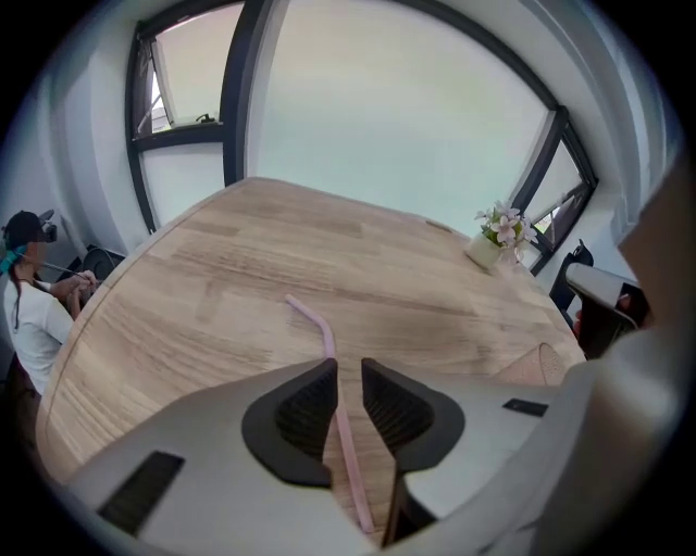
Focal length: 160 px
Range to the spot at pixel x=251, y=238? Give it in centimetres. Leave out the unit. 23.5
If I'm looking through this camera, how far away is the spot at pixel x=351, y=375? Give it in centimetres. Leave out the unit. 13.4
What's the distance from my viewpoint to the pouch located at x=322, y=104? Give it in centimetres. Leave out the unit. Not found
Need depth of the straw located at x=330, y=344 from the camera. Give it in centimetres. Leave out the unit. 14.9
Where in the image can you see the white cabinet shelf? Not found
